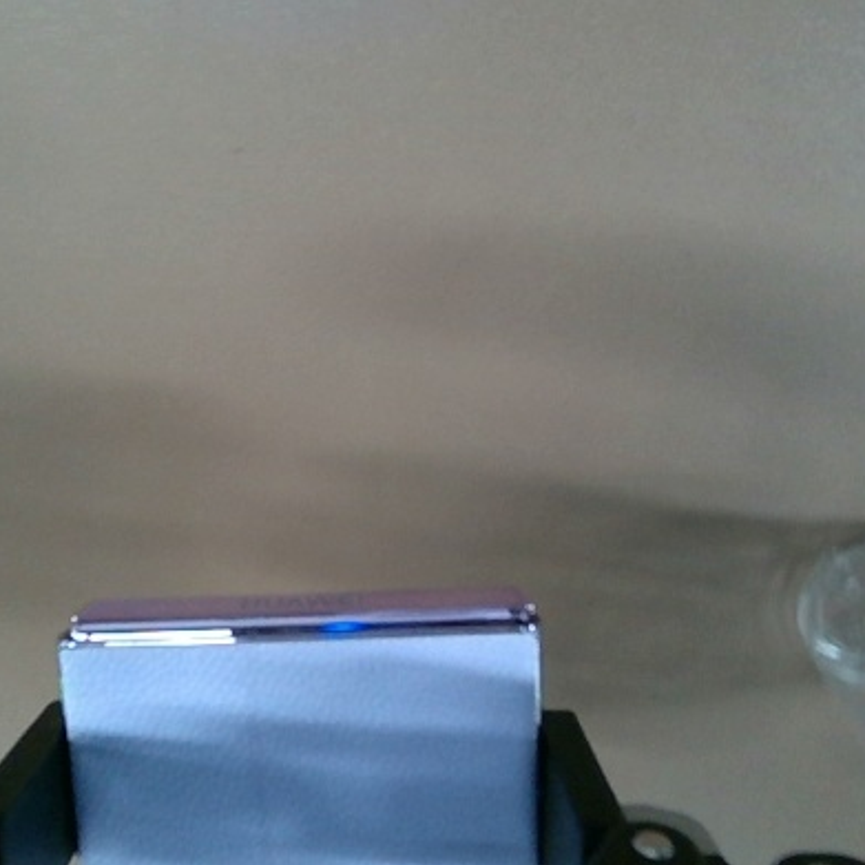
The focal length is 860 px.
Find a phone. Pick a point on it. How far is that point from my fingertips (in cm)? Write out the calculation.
Where the fingertips would meet: pixel (320, 737), depth ≈ 16.4 cm
Phone: pixel (306, 770), depth ≈ 13.7 cm
Ahead = object depth − fingertip depth = 13.7 − 16.4 = -2.7 cm
Right of the fingertips ≈ -0.1 cm
Down from the fingertips ≈ -0.4 cm
Distance = √(ahead² + right² + down²) = √((-2.7)² + (-0.1)² + (-0.4)²) = 2.7 cm
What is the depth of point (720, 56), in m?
0.245
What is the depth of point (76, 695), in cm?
13.6
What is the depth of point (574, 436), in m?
0.286
